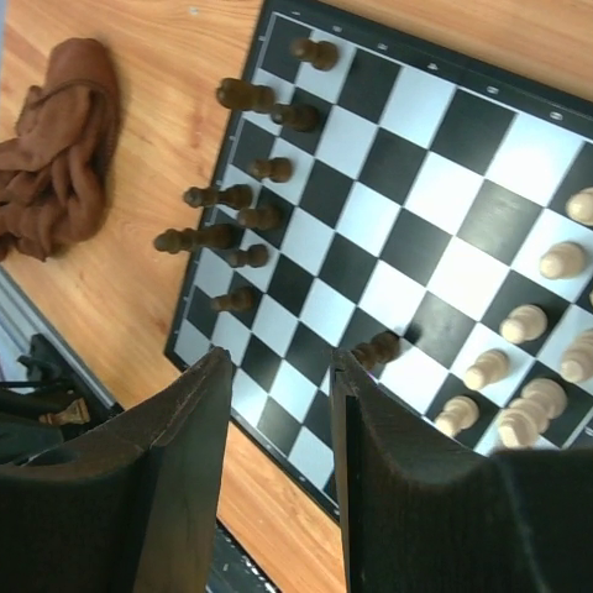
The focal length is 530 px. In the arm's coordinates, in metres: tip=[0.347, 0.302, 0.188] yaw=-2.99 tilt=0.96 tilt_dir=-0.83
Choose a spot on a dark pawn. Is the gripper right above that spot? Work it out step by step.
Dark pawn: at (292, 116)
Going straight down, the gripper lands at: (472, 305)
Gap right in the image ≈ -0.098 m
Gap up in the image ≈ 0.100 m
Image right, in the arm's axes = (cos(yaw), sin(yaw)) = (cos(-2.99), sin(-2.99)) = (-0.989, -0.151)
Image up, in the arm's axes = (-sin(yaw), cos(yaw)) = (0.151, -0.989)
Move = gap right × image right + gap up × image up = -0.098 × (-0.989, -0.151) + 0.100 × (0.151, -0.989) = (0.112, -0.084) m
New position = tip + move = (0.347, 0.302) + (0.112, -0.084) = (0.459, 0.218) m
Distance to move = √(0.112² + (-0.084)²) = 0.140 m
Lined up (within 0.02 m)? 0.140 ≥ 0.02, so no
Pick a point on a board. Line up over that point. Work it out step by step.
Board: at (449, 155)
Going straight down, the gripper lands at: (472, 305)
Gap right in the image ≈ -0.013 m
Gap up in the image ≈ 0.074 m
Image right, in the arm's axes = (cos(yaw), sin(yaw)) = (cos(-2.99), sin(-2.99)) = (-0.989, -0.151)
Image up, in the arm's axes = (-sin(yaw), cos(yaw)) = (0.151, -0.989)
Move = gap right × image right + gap up × image up = -0.013 × (-0.989, -0.151) + 0.074 × (0.151, -0.989) = (0.024, -0.071) m
New position = tip + move = (0.347, 0.302) + (0.024, -0.071) = (0.371, 0.231) m
Distance to move = √(0.024² + (-0.071)²) = 0.075 m
Lined up to begin with (within 0.02 m)? 0.075 ≥ 0.02, so no
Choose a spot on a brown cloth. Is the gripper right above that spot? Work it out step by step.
Brown cloth: at (33, 184)
Going straight down, the gripper lands at: (472, 305)
Gap right in the image ≈ -0.388 m
Gap up in the image ≈ 0.077 m
Image right, in the arm's axes = (cos(yaw), sin(yaw)) = (cos(-2.99), sin(-2.99)) = (-0.989, -0.151)
Image up, in the arm's axes = (-sin(yaw), cos(yaw)) = (0.151, -0.989)
Move = gap right × image right + gap up × image up = -0.388 × (-0.989, -0.151) + 0.077 × (0.151, -0.989) = (0.395, -0.018) m
New position = tip + move = (0.347, 0.302) + (0.395, -0.018) = (0.742, 0.284) m
Distance to move = √(0.395² + (-0.018)²) = 0.395 m
Lined up (within 0.02 m)? 0.395 ≥ 0.02, so no
